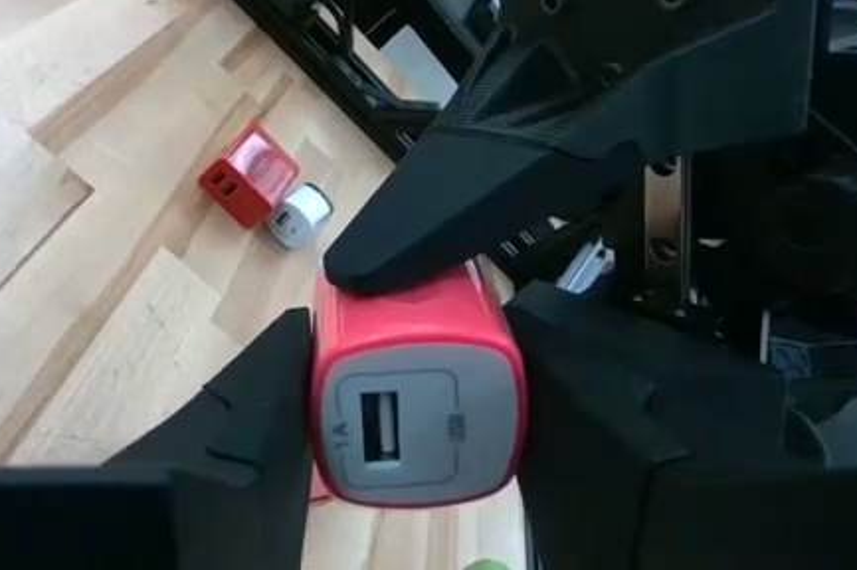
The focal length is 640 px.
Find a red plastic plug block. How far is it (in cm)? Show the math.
Pixel: (250, 177)
Edges: (226, 152), (276, 203)
Apparent span = sqrt((276 - 226)^2 + (203 - 152)^2) = 71 px
Physical span: about 4.3 cm
Depth = focal length * physical span / apparent span = 640 * 4.3 / 71 = 38.8 cm
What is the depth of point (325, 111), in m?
0.57
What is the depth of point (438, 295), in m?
0.09
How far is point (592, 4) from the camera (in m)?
0.12
